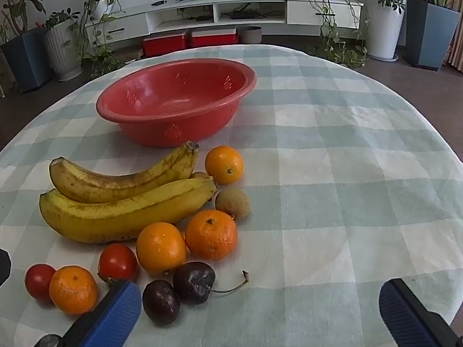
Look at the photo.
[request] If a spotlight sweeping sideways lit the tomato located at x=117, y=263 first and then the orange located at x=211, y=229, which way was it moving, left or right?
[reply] right
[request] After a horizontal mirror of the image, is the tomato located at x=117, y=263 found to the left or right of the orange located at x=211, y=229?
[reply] right
